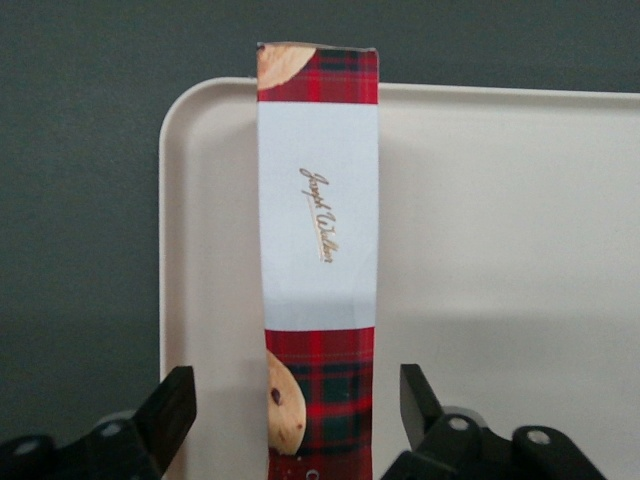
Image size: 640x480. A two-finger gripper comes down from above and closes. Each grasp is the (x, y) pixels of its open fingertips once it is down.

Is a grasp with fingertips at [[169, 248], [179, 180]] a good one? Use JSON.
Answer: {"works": false, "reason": "too_narrow"}

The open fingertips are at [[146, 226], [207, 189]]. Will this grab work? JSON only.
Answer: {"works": true}

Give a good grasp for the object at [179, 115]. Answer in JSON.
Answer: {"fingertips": [[140, 204], [207, 223]]}

